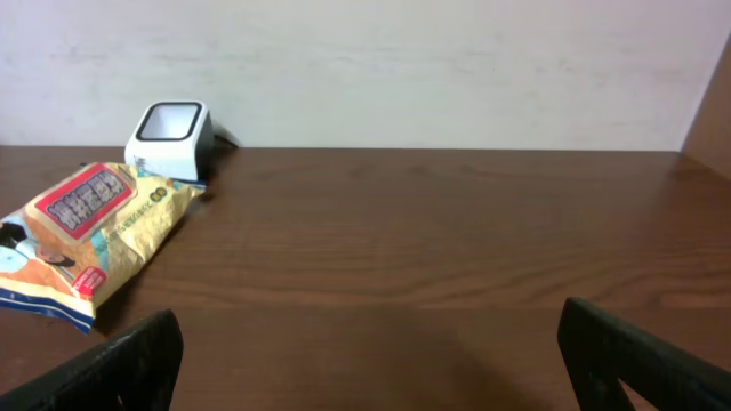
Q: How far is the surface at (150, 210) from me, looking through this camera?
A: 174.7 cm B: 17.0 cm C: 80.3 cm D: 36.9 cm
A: D
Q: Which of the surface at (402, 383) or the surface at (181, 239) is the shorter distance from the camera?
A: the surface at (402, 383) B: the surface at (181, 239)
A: A
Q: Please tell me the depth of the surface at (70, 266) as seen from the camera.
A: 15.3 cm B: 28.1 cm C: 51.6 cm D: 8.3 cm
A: B
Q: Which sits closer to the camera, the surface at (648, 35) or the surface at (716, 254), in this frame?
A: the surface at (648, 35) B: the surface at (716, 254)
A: B
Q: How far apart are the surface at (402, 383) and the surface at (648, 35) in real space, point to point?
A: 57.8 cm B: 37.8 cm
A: A
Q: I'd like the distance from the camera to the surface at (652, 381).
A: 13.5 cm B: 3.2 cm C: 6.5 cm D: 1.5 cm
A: C
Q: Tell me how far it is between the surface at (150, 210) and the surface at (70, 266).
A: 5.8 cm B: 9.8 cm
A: B
